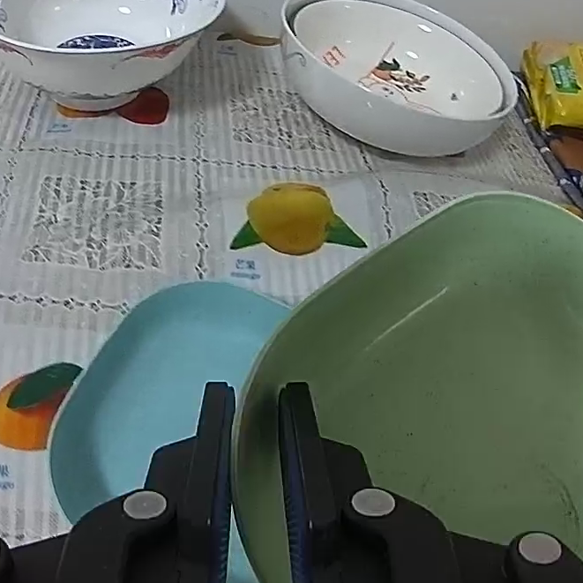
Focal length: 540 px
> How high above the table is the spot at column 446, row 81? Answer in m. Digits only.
0.025
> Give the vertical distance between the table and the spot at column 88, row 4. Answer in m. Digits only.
0.034
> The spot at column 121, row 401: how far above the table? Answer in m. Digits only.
0.017
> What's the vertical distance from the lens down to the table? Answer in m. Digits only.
0.247
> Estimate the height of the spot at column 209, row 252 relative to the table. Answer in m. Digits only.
0.000
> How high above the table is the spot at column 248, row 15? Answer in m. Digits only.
0.016
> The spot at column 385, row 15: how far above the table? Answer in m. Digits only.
0.049
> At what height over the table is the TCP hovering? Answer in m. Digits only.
0.124
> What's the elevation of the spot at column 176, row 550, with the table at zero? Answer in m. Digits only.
0.164
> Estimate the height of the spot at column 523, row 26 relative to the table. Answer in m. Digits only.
0.063
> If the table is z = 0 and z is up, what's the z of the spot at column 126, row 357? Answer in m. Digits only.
0.024
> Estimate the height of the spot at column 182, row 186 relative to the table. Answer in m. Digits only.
0.000
